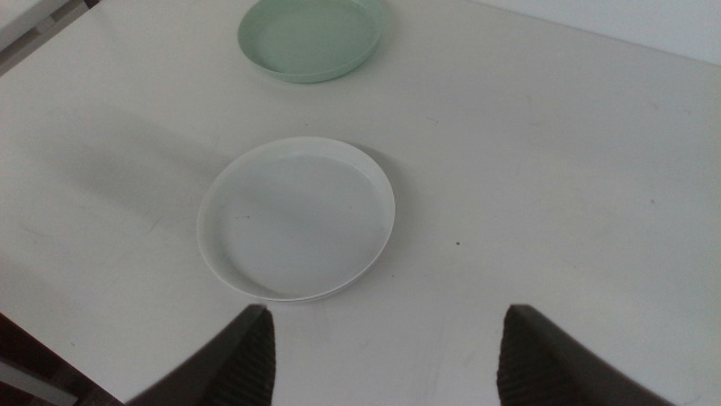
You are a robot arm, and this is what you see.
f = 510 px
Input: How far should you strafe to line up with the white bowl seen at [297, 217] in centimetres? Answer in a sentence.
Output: The left-right offset of the white bowl with respect to the end effector is 6.7 centimetres left.
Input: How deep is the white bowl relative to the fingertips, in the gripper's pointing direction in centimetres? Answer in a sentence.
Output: Along the tool axis, the white bowl sits beyond the tool tip by 35.6 centimetres.
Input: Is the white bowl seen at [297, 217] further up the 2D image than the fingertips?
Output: Yes.
